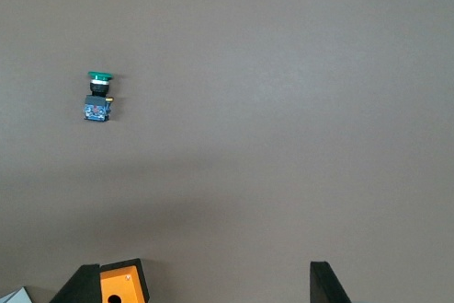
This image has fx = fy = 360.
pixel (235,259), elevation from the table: 0 cm
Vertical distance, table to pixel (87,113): 3 cm
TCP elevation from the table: 45 cm
